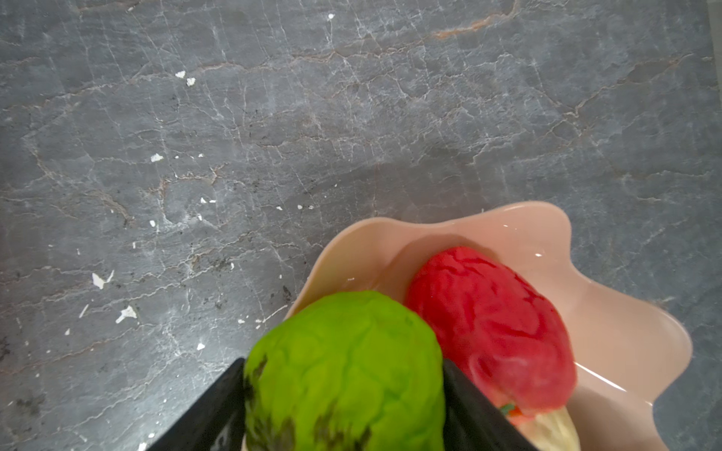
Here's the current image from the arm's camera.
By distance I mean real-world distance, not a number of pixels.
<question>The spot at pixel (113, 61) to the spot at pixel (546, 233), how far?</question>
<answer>27.0cm.</answer>
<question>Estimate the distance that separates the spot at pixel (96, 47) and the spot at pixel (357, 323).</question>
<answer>22.5cm.</answer>
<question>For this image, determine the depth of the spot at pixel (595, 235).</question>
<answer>20.8cm.</answer>
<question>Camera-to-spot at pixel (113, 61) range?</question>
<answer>16.1cm.</answer>
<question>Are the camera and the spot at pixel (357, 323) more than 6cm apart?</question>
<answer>Yes.</answer>
